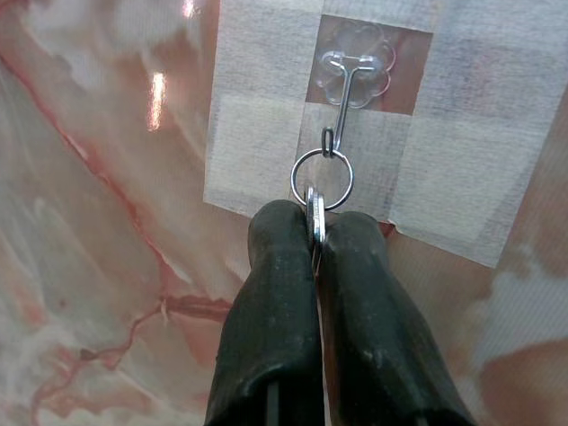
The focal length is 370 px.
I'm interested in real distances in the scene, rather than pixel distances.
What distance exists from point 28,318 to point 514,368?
0.238 metres

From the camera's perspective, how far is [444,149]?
96 mm

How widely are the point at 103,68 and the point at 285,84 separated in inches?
2.73

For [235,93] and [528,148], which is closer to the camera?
[528,148]

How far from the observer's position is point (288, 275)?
0.070m

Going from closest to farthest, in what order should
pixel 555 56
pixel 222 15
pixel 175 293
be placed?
1. pixel 555 56
2. pixel 222 15
3. pixel 175 293

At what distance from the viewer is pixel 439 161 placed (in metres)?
0.097

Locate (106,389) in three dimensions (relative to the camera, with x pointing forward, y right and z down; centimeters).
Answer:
(20.1, -9.9, 9.9)

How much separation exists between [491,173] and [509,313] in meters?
0.043

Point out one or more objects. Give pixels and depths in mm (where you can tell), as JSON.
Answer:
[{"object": "clear hook", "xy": [354, 71]}, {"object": "key", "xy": [315, 221], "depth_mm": 108}]

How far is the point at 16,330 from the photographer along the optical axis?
215 mm

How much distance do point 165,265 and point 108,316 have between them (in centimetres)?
5.4

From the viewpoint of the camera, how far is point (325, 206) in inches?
4.50

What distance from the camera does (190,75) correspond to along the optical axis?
115 millimetres

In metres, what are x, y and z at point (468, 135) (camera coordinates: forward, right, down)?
(0.093, 0.048, -0.020)

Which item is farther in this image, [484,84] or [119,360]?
[119,360]

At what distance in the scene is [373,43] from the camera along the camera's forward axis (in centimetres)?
9.4

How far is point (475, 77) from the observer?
0.289 feet
